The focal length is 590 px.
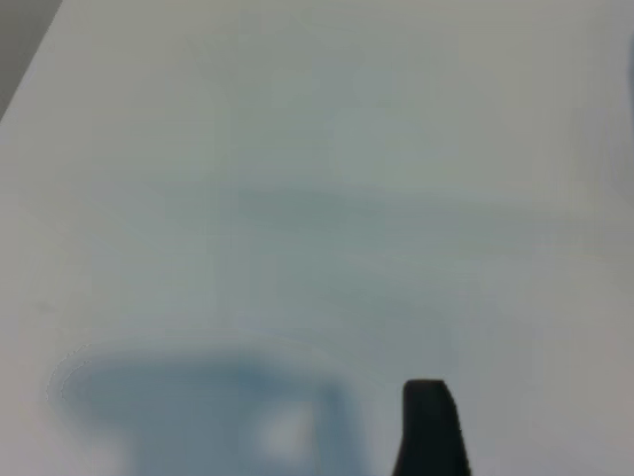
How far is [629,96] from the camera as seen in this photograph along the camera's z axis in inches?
16.66

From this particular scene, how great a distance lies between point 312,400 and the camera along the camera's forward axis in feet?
1.021

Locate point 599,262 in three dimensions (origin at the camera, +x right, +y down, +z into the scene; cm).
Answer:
(16.8, 1.4, 35.5)

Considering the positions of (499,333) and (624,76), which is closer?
(499,333)

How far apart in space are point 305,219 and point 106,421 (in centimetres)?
15.7

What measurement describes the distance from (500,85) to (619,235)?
136 mm

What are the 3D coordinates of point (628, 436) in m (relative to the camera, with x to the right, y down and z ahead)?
(0.158, 0.101, 0.306)

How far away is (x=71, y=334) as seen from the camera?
1.072ft

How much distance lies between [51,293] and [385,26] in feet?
0.998

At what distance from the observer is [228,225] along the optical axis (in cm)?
36.3

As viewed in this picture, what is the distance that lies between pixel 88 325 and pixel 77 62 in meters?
0.207

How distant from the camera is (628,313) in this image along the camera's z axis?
1.113ft

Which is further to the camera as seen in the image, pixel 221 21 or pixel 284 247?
pixel 221 21

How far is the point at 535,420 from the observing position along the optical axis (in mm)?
309

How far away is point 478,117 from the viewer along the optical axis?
0.411 meters

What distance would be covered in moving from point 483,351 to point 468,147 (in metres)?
0.142

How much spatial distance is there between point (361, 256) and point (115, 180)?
164mm

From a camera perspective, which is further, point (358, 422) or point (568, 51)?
point (568, 51)

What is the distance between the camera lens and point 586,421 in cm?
30.9

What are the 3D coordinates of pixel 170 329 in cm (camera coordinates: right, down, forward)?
(-8.1, 5.1, 32.9)

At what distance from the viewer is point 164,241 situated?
0.357 metres
